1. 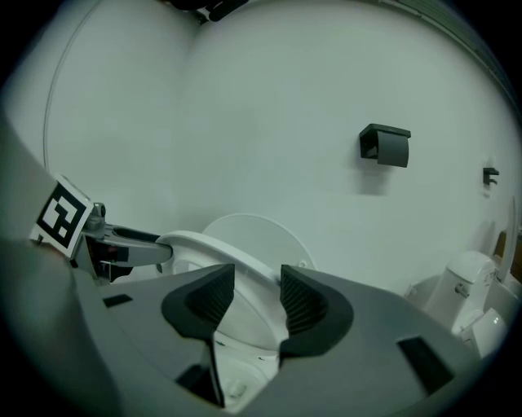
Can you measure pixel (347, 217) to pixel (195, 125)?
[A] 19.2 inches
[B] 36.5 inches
B
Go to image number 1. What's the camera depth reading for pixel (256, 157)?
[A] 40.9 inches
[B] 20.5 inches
B
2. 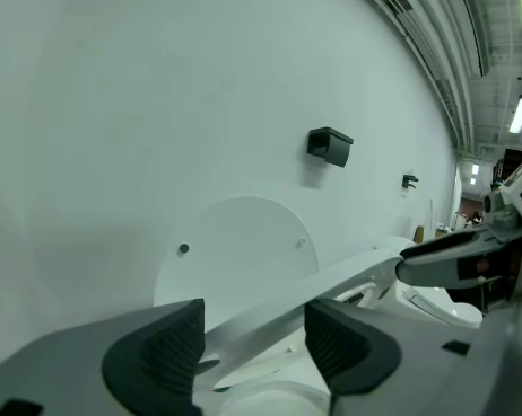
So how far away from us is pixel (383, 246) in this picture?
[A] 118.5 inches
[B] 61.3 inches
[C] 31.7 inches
C
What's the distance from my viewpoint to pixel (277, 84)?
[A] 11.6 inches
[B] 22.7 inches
B
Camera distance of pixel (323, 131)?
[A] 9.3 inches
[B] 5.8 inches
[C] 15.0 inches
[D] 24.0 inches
D
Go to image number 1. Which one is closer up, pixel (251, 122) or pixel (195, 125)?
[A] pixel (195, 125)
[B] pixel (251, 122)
B
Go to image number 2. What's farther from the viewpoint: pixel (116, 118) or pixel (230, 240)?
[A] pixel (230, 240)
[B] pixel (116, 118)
B
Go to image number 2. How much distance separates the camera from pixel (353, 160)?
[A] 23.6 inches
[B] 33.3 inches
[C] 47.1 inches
B
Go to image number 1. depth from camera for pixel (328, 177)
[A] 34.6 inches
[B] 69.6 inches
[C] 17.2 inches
C
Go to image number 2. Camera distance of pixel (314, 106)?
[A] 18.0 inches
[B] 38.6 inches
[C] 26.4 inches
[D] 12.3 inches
C
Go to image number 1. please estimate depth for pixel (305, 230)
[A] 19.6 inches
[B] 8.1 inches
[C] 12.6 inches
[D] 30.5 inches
A
